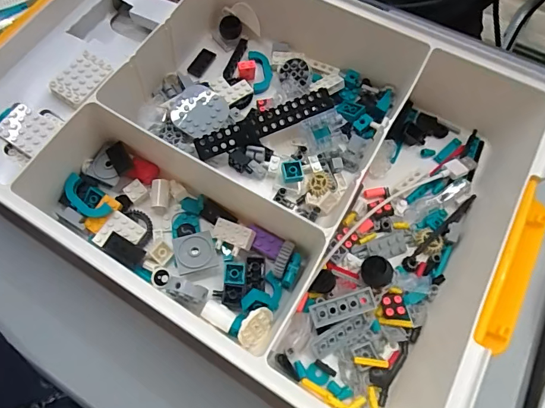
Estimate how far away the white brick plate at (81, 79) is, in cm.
33.0
